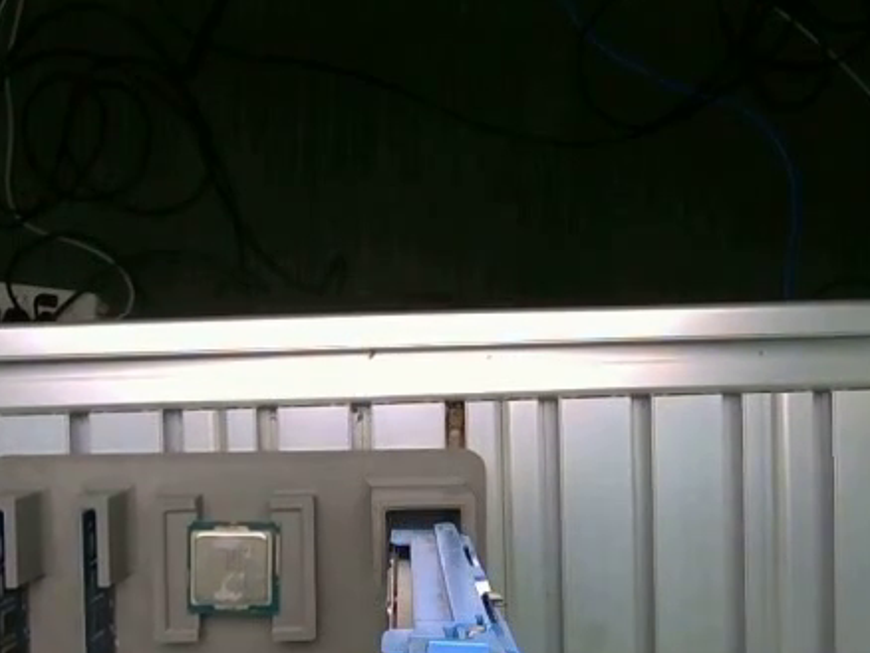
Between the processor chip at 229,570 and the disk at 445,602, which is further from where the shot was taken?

The processor chip.

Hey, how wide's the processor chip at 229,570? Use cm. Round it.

Around 4 cm.

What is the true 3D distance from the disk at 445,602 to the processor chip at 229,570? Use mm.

Around 156 mm.

